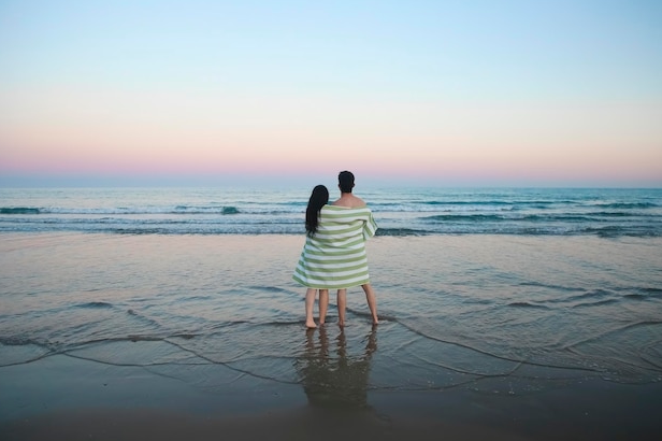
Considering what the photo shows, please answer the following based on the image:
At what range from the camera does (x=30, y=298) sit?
6.28m

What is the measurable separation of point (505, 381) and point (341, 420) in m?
1.50

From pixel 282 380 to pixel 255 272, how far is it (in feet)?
16.2

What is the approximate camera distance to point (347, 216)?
4.77 metres

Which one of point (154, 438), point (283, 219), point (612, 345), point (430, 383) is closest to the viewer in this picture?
point (154, 438)

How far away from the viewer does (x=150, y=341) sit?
452 cm

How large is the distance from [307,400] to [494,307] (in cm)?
366

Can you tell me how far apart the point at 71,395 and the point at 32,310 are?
312cm

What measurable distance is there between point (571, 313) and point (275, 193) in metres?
56.8

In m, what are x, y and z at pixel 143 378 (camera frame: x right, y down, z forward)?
(-1.60, 1.34, 3.58)

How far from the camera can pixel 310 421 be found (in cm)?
292

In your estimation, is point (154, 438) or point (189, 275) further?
point (189, 275)

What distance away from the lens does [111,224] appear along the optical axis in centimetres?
2046

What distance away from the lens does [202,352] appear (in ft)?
13.8

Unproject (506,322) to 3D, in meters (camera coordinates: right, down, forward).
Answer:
(2.18, 1.26, 5.20)

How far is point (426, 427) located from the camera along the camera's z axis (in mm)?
2838

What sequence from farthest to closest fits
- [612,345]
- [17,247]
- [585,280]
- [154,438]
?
[17,247] > [585,280] > [612,345] > [154,438]

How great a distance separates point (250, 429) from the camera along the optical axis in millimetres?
2813

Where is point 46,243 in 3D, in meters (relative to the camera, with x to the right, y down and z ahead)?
(-8.64, 0.70, 12.78)

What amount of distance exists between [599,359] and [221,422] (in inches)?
136

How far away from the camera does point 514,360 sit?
394cm

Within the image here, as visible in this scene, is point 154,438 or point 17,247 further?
point 17,247

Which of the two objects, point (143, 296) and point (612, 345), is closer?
point (612, 345)
